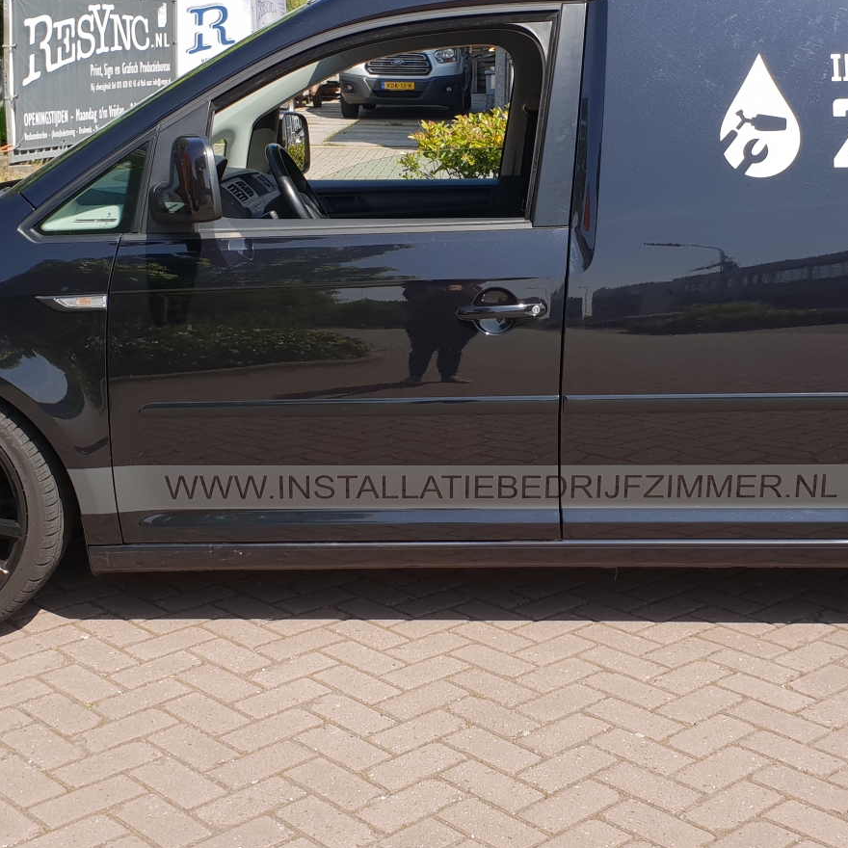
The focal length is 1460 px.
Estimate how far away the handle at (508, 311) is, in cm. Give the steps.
Endpoints: (463, 322), (539, 298)
True span ≈ 17.8 cm
Apparent span = √((539 − 463)² + (322 − 298)²) = 80 px
Distance = focal length × true span ÷ apparent span = 1460 × 17.8 ÷ 80 = 324.9 cm
